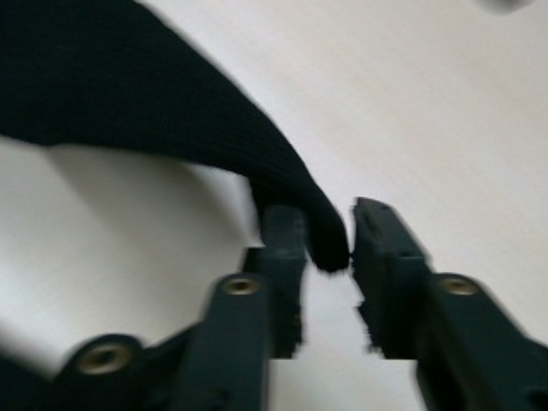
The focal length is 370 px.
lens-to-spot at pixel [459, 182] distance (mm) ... 209
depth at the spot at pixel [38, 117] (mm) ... 142
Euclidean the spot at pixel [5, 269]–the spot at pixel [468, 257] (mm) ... 212
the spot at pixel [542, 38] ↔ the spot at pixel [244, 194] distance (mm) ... 263
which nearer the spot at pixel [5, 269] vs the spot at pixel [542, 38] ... spot at pixel [5, 269]
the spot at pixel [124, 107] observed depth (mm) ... 131
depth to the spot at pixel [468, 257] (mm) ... 194
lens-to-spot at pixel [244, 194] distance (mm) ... 179
